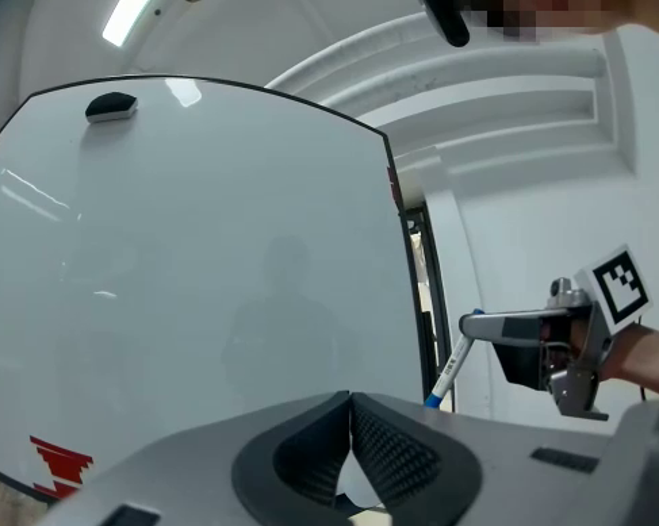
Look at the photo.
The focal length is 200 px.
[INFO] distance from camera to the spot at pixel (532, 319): 12.6 cm
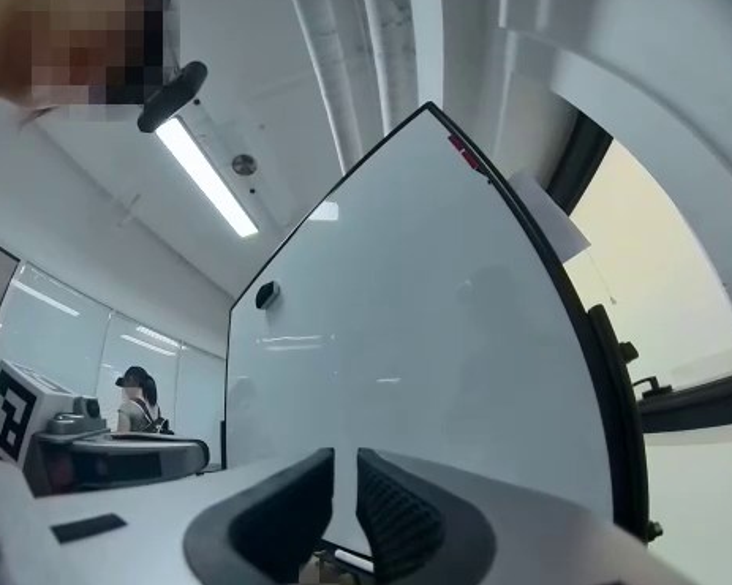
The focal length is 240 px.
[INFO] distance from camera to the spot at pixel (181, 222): 256.2 cm
